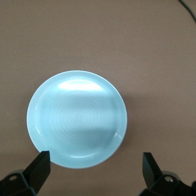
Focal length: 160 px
(1) Measure the straight-line distance from the point at 133,161 to the pale-blue plate @ 76,118.
Solution: 6 inches
(2) How far is the pale-blue plate @ 76,118 from where the picture was taken?
Solution: 12 inches
(3) does the camera sit more than 5.1 inches from the point at 120,102
Solution: Yes
(4) From where this photo was taken, how far away is the point at 105,6?
Solution: 12 inches
(5) How far is the point at 12,115 from where the picture was taken?
Solution: 12 inches
(6) Depth estimate for the point at 103,98, please.
Solution: 12 inches
(7) Estimate the distance that separates the point at 12,115 and the point at 120,102.
Solution: 8 inches
(8) Less than 20 inches between the lens and the point at 129,61?
Solution: Yes
